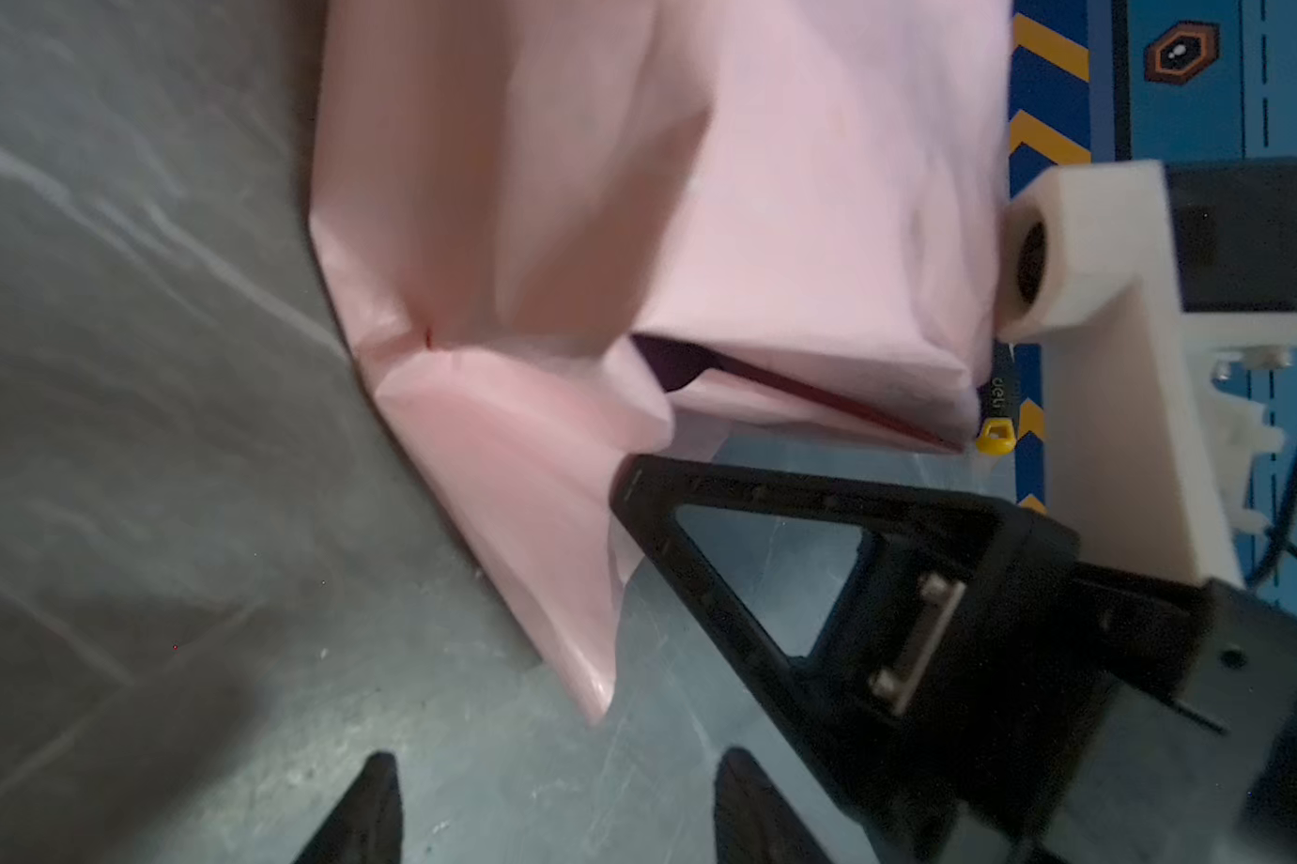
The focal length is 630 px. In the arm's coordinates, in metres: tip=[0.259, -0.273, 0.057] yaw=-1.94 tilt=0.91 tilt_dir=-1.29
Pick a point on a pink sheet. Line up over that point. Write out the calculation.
Pink sheet: at (663, 122)
Spot straight below the gripper: (395, 708)
Error right in the picture: about -0.014 m, ignoring height (the point only appears right of the landing spot because of the viewpoint)
Error up in the picture: about 0.079 m
Picture right, in the arm's axes = (cos(yaw), sin(yaw)) = (cos(-1.94), sin(-1.94)) = (-0.361, -0.933)
Picture up, in the arm's axes = (-sin(yaw), cos(yaw)) = (0.933, -0.361)
Move = error right * picture right + error up * picture up = -0.014 * (-0.361, -0.933) + 0.079 * (0.933, -0.361) = (0.079, -0.015) m
Goal = tip + move = (0.259, -0.273) + (0.079, -0.015) = (0.338, -0.288) m
Distance to move = sqrt(0.079^2 + (-0.015)^2) = 0.080 m
Lined up to begin with (within 0.02 m)? 0.080 >= 0.02, so no
